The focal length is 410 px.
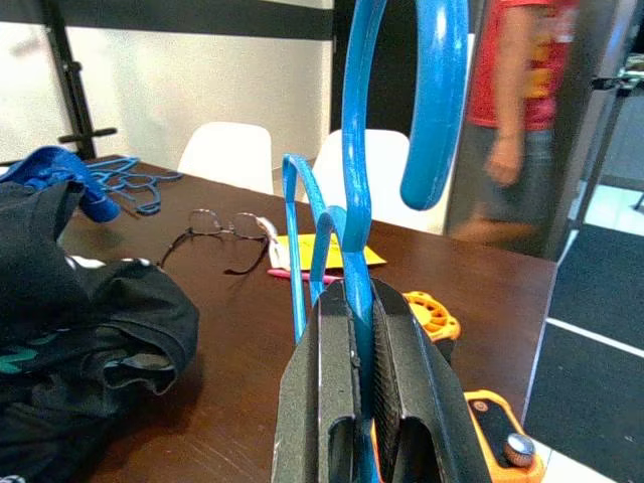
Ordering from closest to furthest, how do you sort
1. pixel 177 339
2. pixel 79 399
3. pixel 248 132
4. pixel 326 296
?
pixel 326 296
pixel 79 399
pixel 177 339
pixel 248 132

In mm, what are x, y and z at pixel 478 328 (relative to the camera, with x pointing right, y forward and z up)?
(162, 417, -99)

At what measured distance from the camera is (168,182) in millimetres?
855

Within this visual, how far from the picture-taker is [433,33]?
0.066 m

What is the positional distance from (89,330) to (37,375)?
4.0 cm

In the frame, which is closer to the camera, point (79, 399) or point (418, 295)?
point (79, 399)

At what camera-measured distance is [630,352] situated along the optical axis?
1.348m

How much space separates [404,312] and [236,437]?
25.5cm

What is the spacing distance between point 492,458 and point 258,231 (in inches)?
18.27

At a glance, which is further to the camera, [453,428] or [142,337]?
[142,337]

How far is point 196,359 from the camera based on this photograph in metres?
0.362

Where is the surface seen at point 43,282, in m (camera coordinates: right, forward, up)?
(-0.183, 0.266, -0.033)

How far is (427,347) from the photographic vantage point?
7.9cm

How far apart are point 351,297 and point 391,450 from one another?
3.3 centimetres

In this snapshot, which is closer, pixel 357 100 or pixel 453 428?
pixel 453 428

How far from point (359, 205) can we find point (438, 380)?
0.130 feet

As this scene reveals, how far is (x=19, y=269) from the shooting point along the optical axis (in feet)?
0.838

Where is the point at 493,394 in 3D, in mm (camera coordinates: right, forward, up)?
(106, 248, -101)

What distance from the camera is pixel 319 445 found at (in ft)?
0.201

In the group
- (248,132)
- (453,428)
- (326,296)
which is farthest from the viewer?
(248,132)

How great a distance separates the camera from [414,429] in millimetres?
64

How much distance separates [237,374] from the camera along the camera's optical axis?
34.6 cm

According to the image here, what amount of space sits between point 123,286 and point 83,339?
4.6cm
